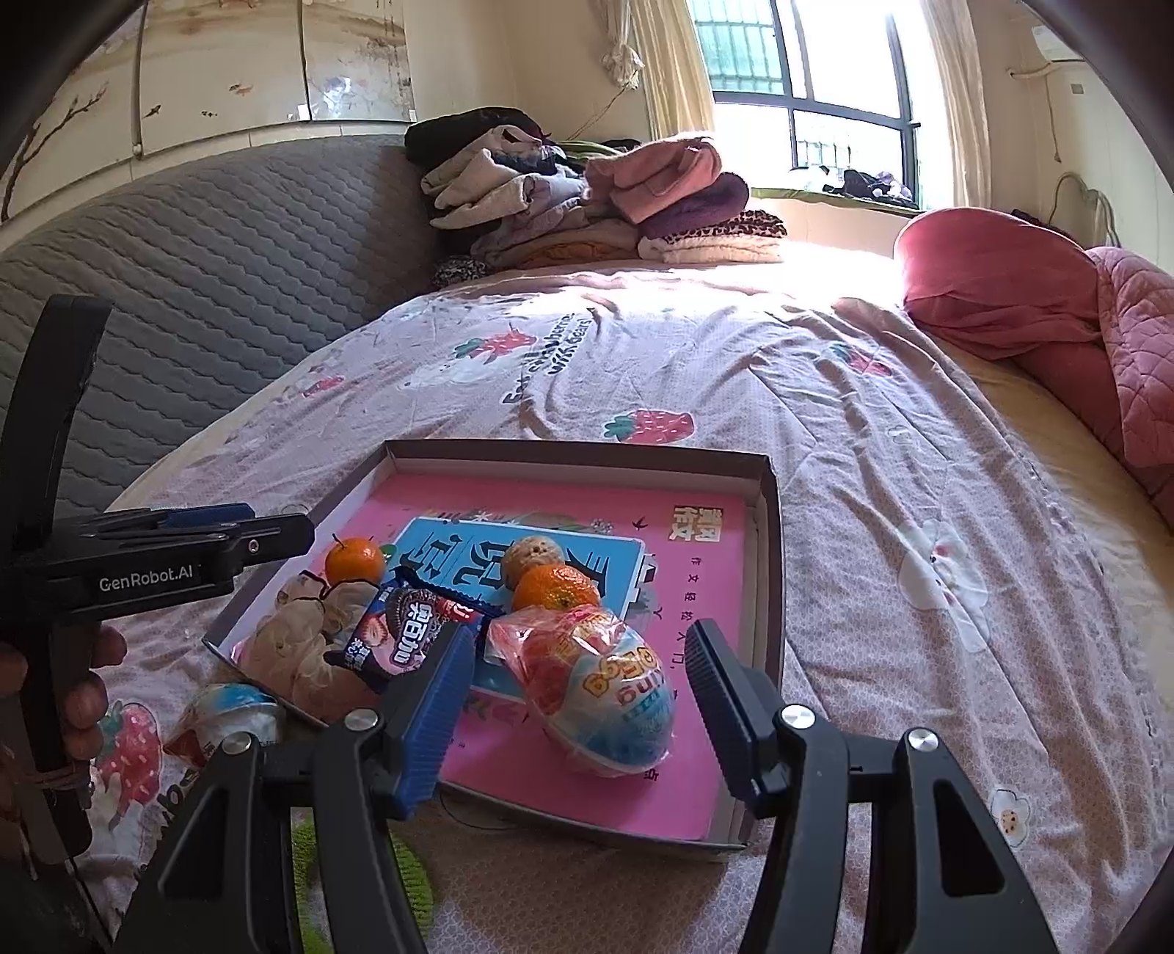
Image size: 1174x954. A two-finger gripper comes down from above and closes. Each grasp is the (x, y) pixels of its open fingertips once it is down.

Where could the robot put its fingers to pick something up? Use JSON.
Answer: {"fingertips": [[585, 870], [598, 804]]}

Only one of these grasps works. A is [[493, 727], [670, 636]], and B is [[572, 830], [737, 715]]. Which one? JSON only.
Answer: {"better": "A", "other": "slips"}

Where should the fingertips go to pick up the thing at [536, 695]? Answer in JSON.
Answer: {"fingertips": [[517, 744], [661, 644]]}

